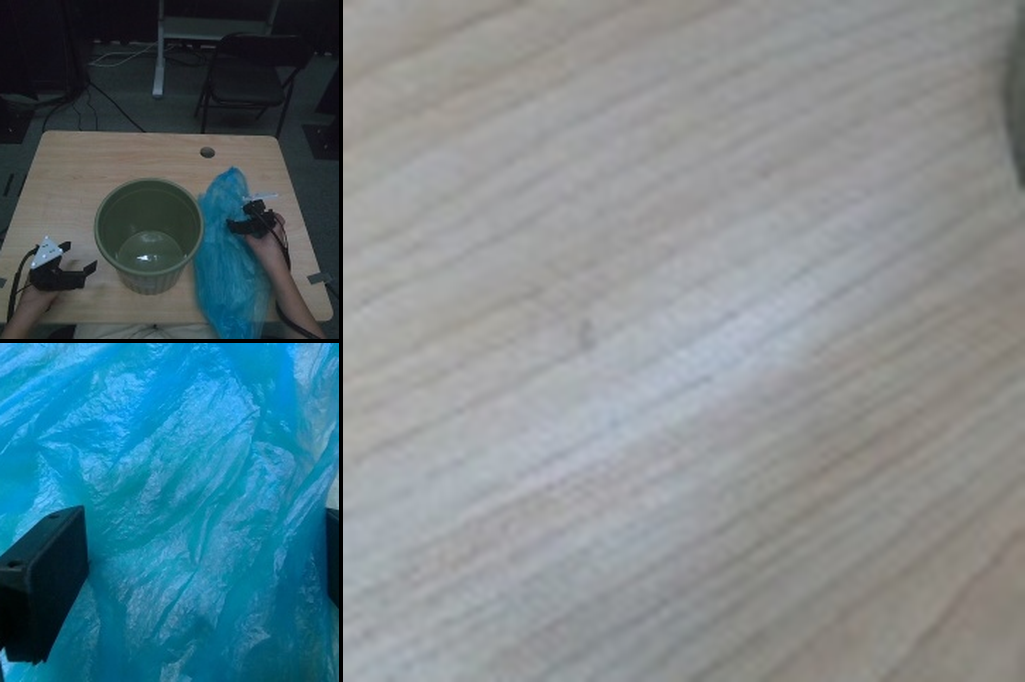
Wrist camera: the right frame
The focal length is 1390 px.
For this image, determine the depth of point x=766, y=104.
A. 19.2 centimeters B. 34.1 centimeters

A

I'd like the distance from the camera to point x=530, y=28.
A. 32.8 centimeters B. 19.6 centimeters

B

From the camera, how far is point x=862, y=41?
A. 20.5 centimeters B. 11.2 centimeters

A

What's the z-distance of point x=842, y=653 from the camera?
A. 13.9 centimeters B. 6.4 centimeters

A

Compute the depth of point x=562, y=99 in camera coordinates.
A. 31.4 centimeters B. 11.1 centimeters C. 18.7 centimeters D. 6.6 centimeters

C

Say the depth of point x=601, y=640.
A. 13.6 centimeters B. 8.1 centimeters C. 22.8 centimeters

A

